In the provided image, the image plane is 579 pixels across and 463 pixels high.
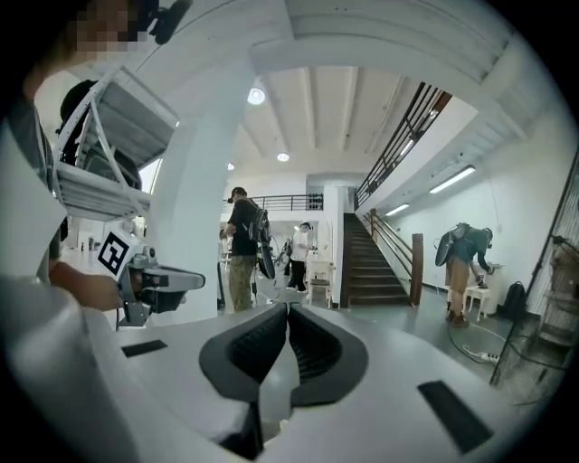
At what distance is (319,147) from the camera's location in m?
6.041

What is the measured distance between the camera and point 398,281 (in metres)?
2.314

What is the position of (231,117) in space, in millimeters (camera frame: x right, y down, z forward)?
(-325, -636, 572)

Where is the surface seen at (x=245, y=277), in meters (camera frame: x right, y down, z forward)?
(-0.514, 0.505, 1.468)

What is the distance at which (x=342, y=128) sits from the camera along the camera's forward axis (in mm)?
4707

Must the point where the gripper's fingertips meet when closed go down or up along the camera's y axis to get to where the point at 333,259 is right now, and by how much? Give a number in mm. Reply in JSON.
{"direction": "down", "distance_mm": 444}

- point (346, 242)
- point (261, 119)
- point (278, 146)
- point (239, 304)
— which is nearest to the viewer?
point (239, 304)

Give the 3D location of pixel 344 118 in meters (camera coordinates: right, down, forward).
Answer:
(2.087, -4.451, 4.148)

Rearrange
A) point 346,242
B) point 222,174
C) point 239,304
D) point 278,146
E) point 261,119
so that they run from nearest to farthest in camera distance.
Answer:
point 222,174 → point 239,304 → point 346,242 → point 261,119 → point 278,146

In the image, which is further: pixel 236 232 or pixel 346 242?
pixel 346 242

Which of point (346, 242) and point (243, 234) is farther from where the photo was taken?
point (346, 242)

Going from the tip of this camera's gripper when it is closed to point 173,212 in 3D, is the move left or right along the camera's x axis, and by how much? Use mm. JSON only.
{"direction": "left", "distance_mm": 393}

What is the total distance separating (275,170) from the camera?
249.52 inches

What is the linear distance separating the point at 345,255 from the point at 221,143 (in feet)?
7.061

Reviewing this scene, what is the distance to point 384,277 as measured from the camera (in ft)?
8.088

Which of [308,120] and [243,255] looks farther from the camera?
[308,120]

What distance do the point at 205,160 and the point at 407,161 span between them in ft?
10.627

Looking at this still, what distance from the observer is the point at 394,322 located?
1385mm

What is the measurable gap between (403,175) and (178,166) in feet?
11.315

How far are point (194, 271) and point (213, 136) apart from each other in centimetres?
60.0

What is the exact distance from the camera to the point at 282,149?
5943 mm

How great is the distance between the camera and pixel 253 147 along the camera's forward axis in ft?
18.889

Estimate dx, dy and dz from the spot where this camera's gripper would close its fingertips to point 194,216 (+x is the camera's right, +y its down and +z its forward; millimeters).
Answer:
(-366, -117, 351)

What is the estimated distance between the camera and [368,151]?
5.648 m

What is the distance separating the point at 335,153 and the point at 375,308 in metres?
6.715

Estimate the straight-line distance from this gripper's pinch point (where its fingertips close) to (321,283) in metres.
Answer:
2.215

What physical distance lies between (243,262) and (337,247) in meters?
1.473
